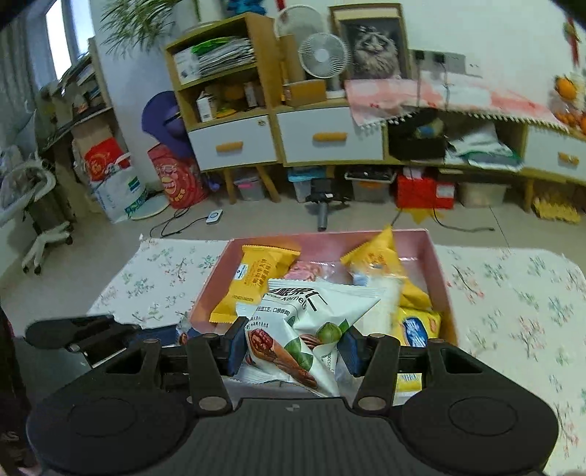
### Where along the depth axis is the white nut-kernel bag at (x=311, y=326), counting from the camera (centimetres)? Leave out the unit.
12.5

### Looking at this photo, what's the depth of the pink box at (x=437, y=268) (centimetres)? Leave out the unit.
24.6

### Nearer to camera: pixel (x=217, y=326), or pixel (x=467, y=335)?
pixel (x=467, y=335)

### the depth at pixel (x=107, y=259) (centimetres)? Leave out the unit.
115.1

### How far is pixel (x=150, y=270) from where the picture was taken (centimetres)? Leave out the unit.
41.7

